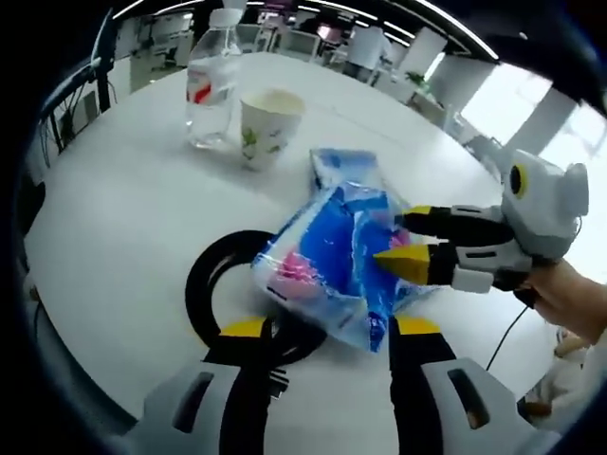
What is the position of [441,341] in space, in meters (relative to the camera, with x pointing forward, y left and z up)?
(0.072, -0.055, -0.050)

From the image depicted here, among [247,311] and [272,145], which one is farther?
[272,145]

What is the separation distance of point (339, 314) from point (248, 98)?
0.21 m

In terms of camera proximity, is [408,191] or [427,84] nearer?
[408,191]

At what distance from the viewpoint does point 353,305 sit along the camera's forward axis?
0.12m

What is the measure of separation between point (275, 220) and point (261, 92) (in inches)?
5.72

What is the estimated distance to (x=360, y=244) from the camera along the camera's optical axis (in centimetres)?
15.4

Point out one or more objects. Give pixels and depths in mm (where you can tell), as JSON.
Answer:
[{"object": "white table", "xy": [114, 190]}, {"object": "blue tissue pack", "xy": [327, 255]}, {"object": "paper cup", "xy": [269, 129], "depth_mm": 167}, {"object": "thin cord", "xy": [506, 332]}, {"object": "black cable coil", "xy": [207, 293]}, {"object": "water bottle", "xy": [211, 80]}]

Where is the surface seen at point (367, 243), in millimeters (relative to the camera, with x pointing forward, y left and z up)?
(158, -35, -7)

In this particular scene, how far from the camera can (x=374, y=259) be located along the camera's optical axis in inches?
6.03

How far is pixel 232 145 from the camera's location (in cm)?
22.2

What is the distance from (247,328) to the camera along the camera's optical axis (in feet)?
0.30

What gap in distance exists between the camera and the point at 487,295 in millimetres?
252

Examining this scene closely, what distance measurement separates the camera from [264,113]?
15.0 centimetres

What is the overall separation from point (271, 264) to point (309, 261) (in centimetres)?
2.5

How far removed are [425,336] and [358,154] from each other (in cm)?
23.9

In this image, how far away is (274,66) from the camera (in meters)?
0.51
